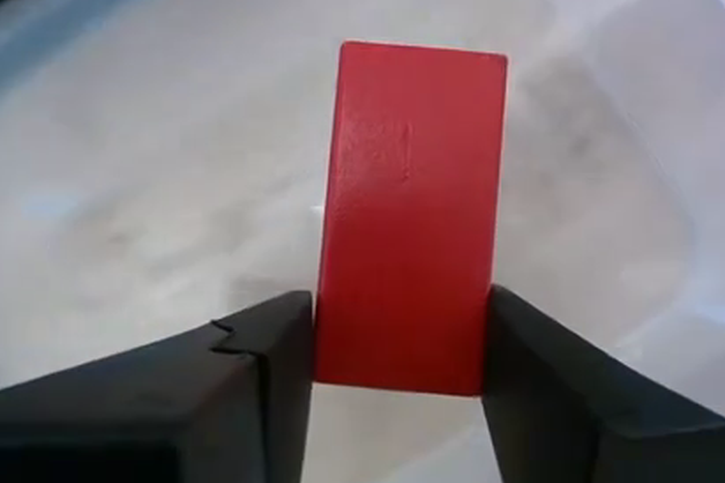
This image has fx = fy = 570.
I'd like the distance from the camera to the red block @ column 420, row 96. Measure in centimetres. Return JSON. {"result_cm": 10.5}
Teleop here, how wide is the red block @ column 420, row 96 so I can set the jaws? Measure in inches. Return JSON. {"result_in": 1.2}
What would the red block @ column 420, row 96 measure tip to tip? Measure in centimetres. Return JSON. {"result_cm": 6.2}
